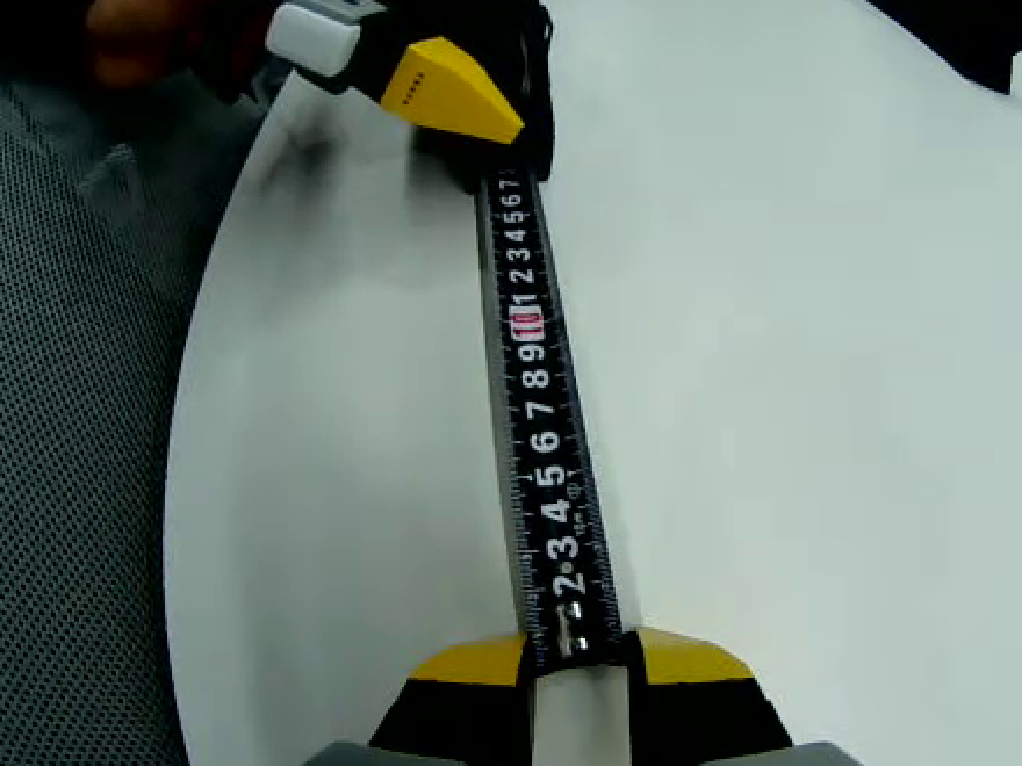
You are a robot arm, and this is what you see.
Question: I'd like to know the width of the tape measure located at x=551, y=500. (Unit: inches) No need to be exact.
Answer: roughly 1 inch

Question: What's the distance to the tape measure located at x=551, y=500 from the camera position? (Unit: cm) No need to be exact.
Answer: roughly 13 centimetres

